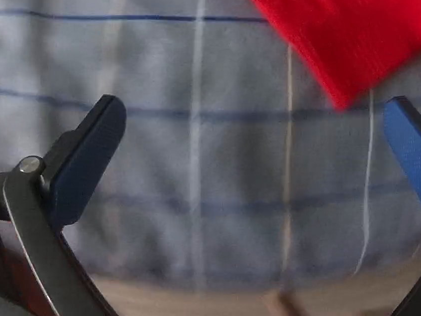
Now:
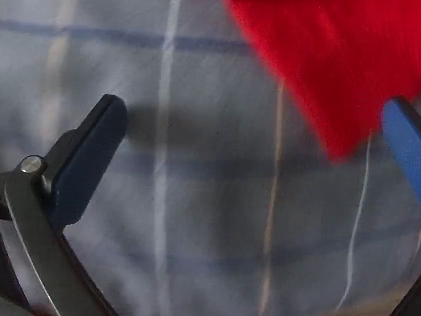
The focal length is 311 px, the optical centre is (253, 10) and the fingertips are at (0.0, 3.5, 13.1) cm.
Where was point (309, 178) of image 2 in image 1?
[319, 126]
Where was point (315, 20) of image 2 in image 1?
out of view
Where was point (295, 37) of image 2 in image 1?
[298, 9]
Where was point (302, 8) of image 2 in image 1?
out of view
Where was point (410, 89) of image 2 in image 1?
[403, 50]
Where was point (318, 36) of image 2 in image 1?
[317, 9]
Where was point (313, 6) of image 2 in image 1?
out of view
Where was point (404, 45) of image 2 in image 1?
[394, 13]
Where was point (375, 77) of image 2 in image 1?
[370, 41]
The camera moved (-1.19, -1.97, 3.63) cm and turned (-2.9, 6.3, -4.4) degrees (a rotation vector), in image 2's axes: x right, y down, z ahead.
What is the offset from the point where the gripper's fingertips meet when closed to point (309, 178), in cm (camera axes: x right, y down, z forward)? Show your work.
In image 1: (319, 126)
Lens distortion: too large to triangulate
Depth by eye ≈ 12.5 cm
Right of the camera ≈ 2.5 cm
Down from the camera ≈ 7.6 cm
From the fingertips = (right, down, depth) − fingertips = (2.5, 7.6, 12.5) − (0.0, 3.5, 13.1) = (2.5, 4.1, -0.6) cm
Between the fingers? no
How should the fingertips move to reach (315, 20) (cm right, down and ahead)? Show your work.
In image 1: out of view, so can't triangulate
Depth by eye ≈ 14.4 cm
Right of the camera = (x − centre x) × depth ÷ focal length = (315 − 253) × 14.4 ÷ 311 = 2.9 cm
Down from the camera = (y − centre y) × depth ÷ focal length = (20 − 10) × 14.4 ÷ 311 = 0.5 cm
From the fingertips = (right, down, depth) − fingertips = (2.9, 0.5, 14.4) − (0.0, 3.5, 13.1) = (2.9, -3.0, 1.3) cm
Between the fingers? no
